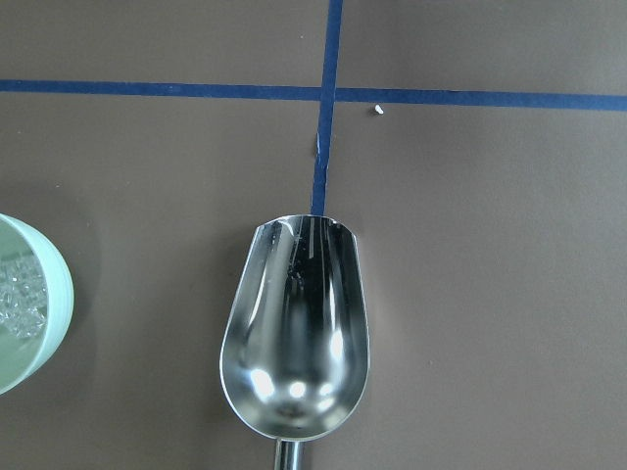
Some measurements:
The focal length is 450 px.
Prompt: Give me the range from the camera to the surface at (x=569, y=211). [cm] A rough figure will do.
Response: Approximately 30 centimeters.

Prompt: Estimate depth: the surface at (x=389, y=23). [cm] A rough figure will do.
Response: Approximately 32 centimeters.

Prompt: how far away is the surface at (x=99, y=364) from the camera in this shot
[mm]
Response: Approximately 360 millimeters.

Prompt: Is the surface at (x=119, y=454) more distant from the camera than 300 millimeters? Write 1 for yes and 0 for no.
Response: 1

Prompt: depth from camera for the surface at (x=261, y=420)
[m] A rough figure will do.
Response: Approximately 0.29 meters.

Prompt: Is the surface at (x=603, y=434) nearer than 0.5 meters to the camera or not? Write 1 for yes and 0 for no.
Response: 1

